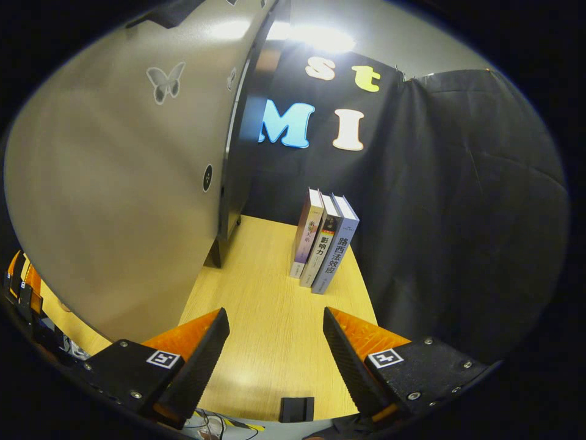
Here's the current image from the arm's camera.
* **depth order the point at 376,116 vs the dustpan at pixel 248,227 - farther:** dustpan not visible
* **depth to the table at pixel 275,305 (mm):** 402
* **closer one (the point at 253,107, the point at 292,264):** point at 253,107
